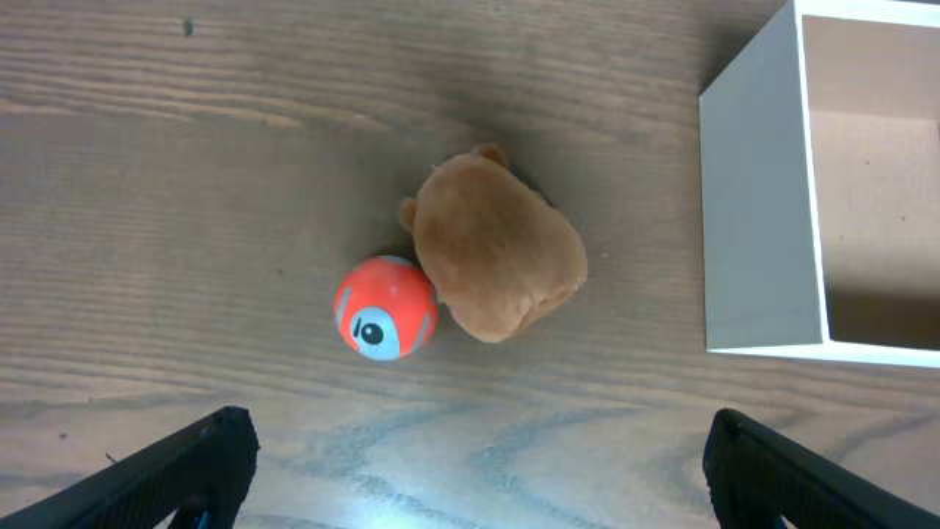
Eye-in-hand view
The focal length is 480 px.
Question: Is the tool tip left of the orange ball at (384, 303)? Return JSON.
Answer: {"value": false}

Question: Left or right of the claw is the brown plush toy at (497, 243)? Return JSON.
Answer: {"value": "right"}

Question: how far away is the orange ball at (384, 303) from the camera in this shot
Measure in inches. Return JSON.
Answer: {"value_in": 9.9}

